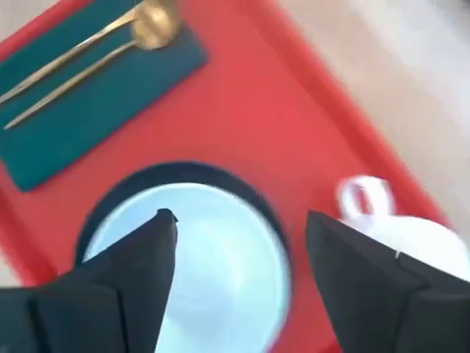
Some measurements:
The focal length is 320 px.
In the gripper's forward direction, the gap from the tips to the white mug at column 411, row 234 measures 10.5 cm.
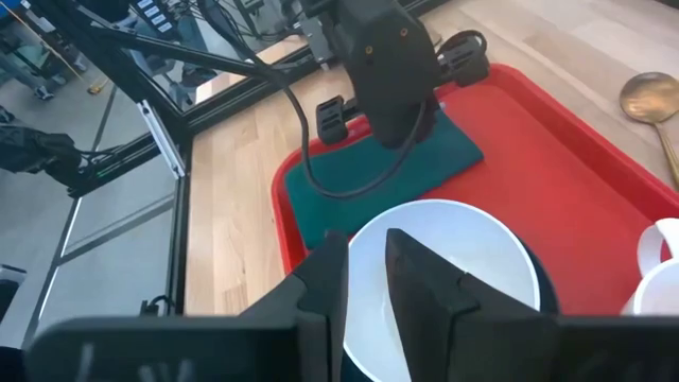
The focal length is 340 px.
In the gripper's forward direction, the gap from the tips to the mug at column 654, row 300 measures 6.2 cm.
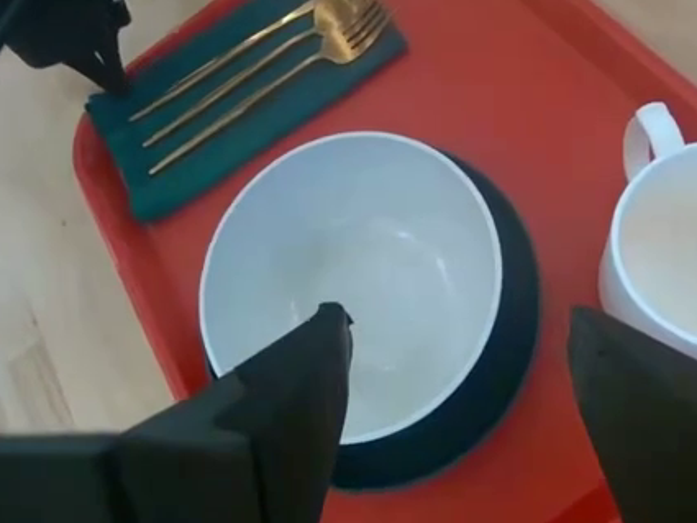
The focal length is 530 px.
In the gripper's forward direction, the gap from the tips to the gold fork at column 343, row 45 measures 32.3 cm.
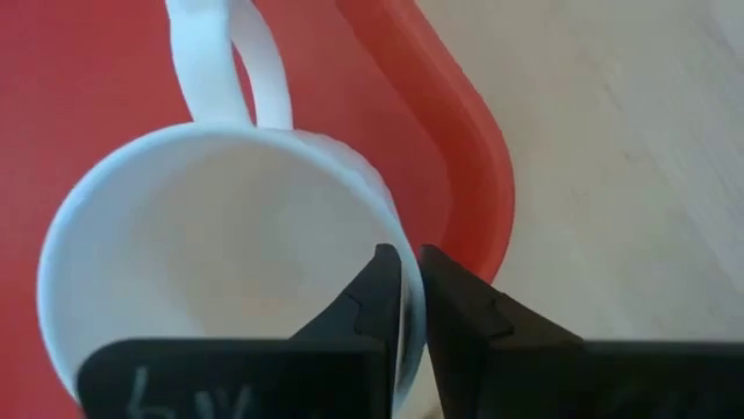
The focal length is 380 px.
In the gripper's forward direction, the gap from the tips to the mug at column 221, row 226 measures 1.0 cm.
